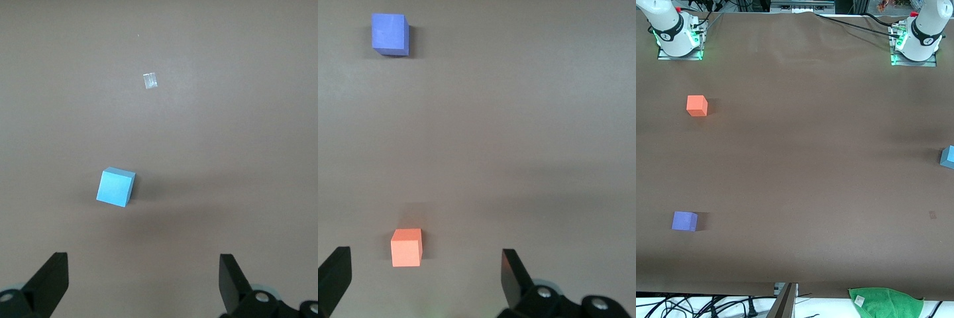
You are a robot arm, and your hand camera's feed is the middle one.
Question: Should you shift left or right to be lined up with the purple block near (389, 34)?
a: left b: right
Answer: a

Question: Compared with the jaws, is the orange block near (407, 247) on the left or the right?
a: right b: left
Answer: b

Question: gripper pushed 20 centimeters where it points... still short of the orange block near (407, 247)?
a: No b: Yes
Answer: b

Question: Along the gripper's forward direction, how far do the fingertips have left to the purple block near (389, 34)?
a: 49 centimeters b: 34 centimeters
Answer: b

